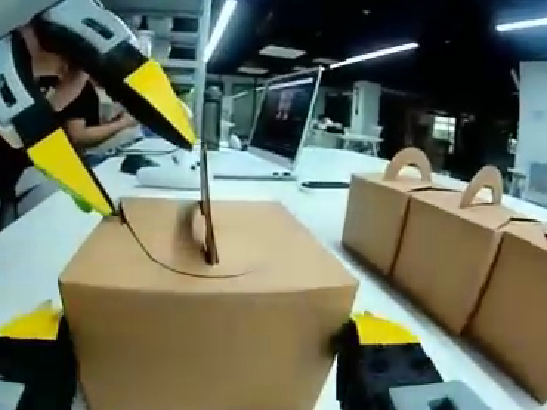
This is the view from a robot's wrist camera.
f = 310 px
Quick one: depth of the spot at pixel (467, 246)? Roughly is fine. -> Somewhere near 8 inches.
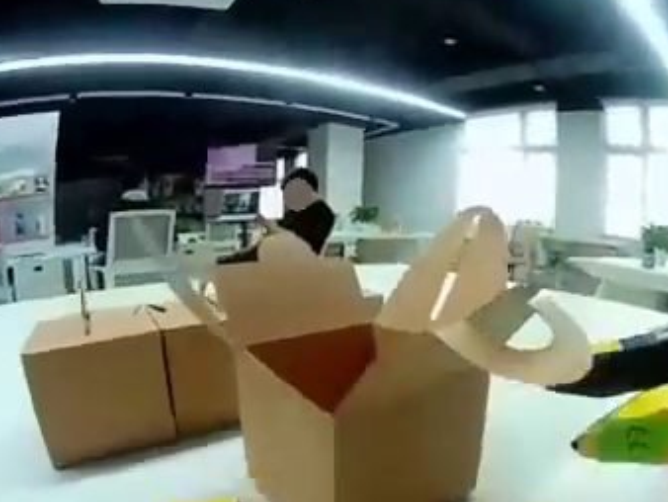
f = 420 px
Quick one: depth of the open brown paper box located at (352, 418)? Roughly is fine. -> Somewhere near 5 inches.
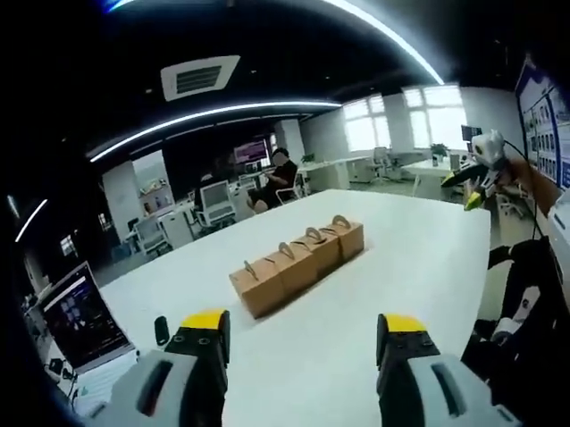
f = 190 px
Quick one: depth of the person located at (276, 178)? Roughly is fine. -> Somewhere near 103 inches.
